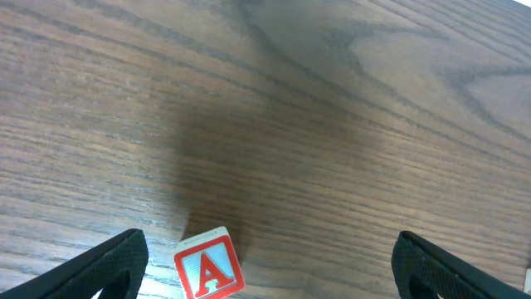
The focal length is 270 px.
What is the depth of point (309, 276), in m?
0.179
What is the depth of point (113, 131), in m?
0.163
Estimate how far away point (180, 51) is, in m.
0.179
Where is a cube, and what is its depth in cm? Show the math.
Location: (209, 267)
Endpoints: (179, 276), (236, 257)
Span in the image = √((236 - 179)² + (276 - 257)²) = 60 px
Physical span ≈ 3.0 cm
Distance = focal length · physical span / span in the image = 270 · 3.0 / 60 = 13.5 cm
